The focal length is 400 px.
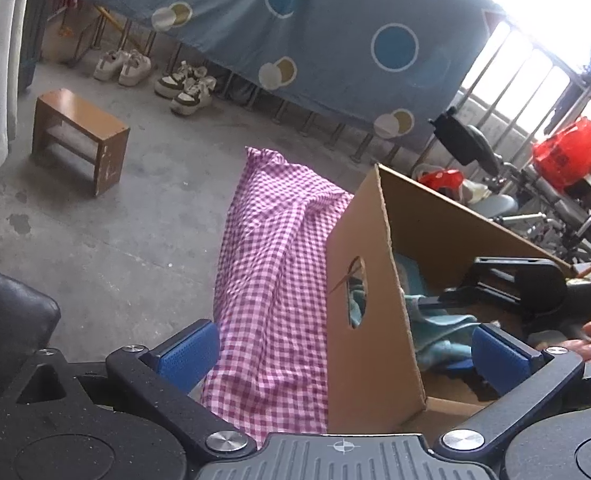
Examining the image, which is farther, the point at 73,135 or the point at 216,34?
the point at 216,34

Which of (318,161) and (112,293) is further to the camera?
(318,161)

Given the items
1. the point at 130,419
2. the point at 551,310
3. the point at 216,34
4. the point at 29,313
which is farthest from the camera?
the point at 216,34

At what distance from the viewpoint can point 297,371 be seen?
0.316 metres

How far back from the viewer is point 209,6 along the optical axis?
146.2cm

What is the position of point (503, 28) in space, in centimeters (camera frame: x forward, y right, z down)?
(142.4, 90.0, -95.0)

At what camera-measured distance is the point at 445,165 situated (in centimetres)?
187.9

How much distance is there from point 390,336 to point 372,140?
1.731 meters

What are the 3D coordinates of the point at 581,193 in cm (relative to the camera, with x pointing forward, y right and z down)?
(147.0, 128.4, -21.1)

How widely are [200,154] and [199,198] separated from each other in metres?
0.255

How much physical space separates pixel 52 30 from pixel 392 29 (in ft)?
4.957

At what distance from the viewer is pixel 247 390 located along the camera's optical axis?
0.899 feet

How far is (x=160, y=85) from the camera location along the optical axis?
1.505m

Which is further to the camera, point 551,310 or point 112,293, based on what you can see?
point 112,293

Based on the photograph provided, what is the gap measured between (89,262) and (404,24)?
1459 millimetres

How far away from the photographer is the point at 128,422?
0.215ft

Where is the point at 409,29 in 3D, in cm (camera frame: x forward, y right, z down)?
(146.5, 45.7, -88.9)

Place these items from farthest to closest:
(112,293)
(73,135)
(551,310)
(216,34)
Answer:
(216,34) > (73,135) > (112,293) > (551,310)

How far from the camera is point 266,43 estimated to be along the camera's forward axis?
1555mm

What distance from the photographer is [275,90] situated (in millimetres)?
1693

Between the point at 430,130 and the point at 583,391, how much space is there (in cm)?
184.1

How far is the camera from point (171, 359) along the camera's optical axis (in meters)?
0.109

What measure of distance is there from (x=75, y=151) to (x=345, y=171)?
114.2cm
